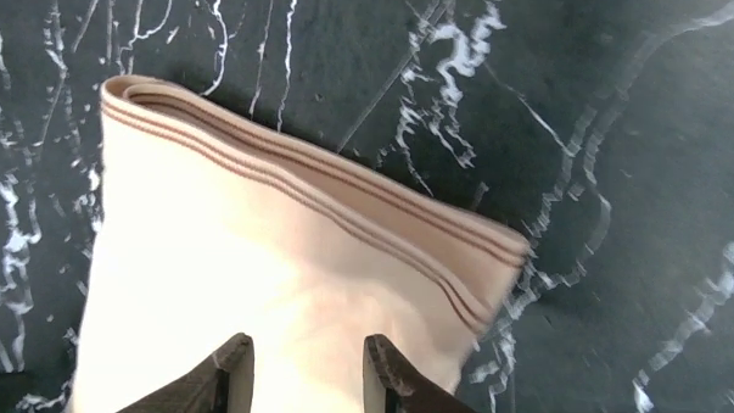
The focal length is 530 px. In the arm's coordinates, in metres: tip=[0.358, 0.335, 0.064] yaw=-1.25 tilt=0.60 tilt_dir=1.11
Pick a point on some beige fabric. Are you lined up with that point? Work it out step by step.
Beige fabric: at (269, 243)
Going straight down, the gripper lands at: (359, 286)
Gap right in the picture: about -0.033 m
Gap up in the picture: about 0.012 m
Picture right, in the arm's axes = (cos(yaw), sin(yaw)) = (cos(-1.25), sin(-1.25)) = (0.315, -0.949)
Picture up, in the arm's axes = (-sin(yaw), cos(yaw)) = (0.949, 0.315)
Move = gap right * picture right + gap up * picture up = -0.033 * (0.315, -0.949) + 0.012 * (0.949, 0.315) = (0.001, 0.035) m
New position = tip + move = (0.358, 0.335) + (0.001, 0.035) = (0.359, 0.370) m
Distance to move = sqrt(0.001^2 + 0.035^2) = 0.035 m
Lined up (within 0.02 m)? 0.035 >= 0.02, so no
